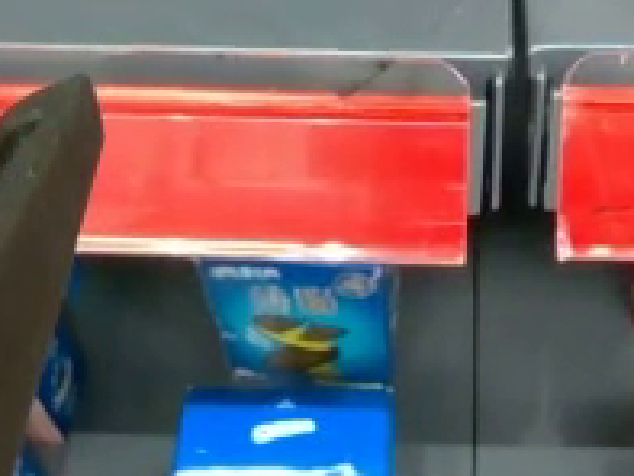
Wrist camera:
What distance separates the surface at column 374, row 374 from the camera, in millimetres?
558 millimetres
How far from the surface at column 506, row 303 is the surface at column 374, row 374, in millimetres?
103 millimetres
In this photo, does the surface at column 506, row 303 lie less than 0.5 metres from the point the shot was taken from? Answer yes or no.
no
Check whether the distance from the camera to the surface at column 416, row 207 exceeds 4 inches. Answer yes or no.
yes
